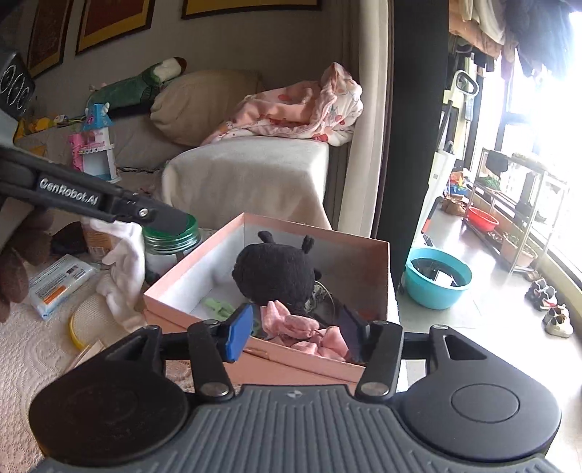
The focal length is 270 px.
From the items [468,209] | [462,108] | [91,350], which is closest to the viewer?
[91,350]

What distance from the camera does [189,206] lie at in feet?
1.43

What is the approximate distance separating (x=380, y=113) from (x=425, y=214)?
2.707 feet

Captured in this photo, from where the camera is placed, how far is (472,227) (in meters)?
2.10

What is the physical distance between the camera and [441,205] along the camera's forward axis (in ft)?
8.24

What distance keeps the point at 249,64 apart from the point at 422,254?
125.4 centimetres

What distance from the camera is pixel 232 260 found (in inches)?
13.92

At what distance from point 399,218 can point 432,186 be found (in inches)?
19.49

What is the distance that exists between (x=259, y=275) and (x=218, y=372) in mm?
201

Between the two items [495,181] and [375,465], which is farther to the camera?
[495,181]

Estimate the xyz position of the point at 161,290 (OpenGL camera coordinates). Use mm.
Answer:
(-118, -40, -219)

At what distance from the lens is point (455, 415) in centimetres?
4.3

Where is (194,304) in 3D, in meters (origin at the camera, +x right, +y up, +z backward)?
(-0.109, -0.064, -0.277)

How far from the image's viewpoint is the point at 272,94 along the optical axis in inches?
25.25

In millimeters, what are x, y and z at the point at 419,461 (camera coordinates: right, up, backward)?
(23, -39, -34)

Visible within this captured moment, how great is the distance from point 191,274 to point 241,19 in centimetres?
127.8

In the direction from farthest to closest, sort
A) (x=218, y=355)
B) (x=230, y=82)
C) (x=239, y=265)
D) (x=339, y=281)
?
(x=230, y=82), (x=339, y=281), (x=239, y=265), (x=218, y=355)

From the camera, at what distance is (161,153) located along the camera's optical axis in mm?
1001

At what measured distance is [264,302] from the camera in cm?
26.0

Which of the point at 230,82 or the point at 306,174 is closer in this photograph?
the point at 306,174

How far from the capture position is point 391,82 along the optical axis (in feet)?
1.99

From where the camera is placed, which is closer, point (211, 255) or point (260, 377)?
point (260, 377)

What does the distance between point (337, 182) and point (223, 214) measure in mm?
401
